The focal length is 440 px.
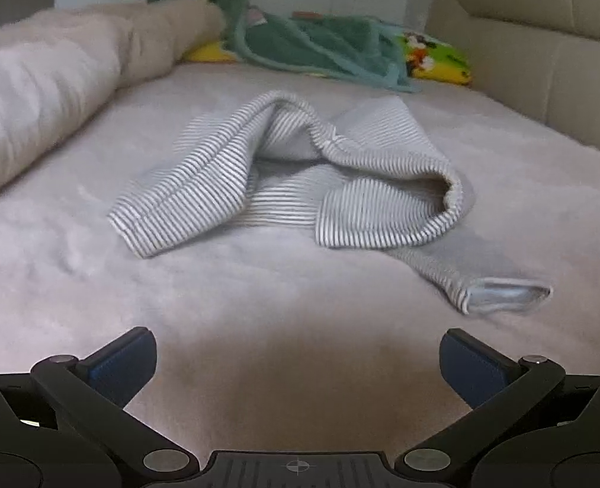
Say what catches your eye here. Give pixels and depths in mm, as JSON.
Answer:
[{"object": "pink plush bed", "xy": [236, 307], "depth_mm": 269}, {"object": "grey-and-white striped knit garment", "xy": [295, 171], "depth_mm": 377}, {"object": "green terry towel", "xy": [295, 35], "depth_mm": 1187}, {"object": "yellow cartoon-print pillow", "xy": [438, 61], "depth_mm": 1351}]

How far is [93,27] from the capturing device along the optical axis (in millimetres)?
719

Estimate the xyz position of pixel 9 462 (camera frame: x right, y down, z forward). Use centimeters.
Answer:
(-4.6, 3.5, 5.3)

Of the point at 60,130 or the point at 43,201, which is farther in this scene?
the point at 60,130

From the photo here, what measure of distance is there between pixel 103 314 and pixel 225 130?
0.533 feet

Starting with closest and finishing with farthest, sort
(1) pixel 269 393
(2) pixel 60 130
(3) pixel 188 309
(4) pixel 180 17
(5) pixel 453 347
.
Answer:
1. (5) pixel 453 347
2. (1) pixel 269 393
3. (3) pixel 188 309
4. (2) pixel 60 130
5. (4) pixel 180 17

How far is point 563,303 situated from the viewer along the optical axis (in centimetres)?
31.9

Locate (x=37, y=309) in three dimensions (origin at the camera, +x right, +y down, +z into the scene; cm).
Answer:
(-16.6, 4.3, 24.3)

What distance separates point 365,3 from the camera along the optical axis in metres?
2.317

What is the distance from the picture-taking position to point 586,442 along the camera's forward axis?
0.058 m

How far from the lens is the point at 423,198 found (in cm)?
36.2

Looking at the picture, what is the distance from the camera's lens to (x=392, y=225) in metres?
0.350

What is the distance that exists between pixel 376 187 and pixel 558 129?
0.920 m

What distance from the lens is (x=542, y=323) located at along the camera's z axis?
0.952 feet

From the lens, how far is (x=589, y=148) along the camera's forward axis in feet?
2.829

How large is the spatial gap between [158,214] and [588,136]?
3.379 ft

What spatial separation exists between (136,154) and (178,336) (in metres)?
0.341

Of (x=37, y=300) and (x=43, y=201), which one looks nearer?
(x=37, y=300)
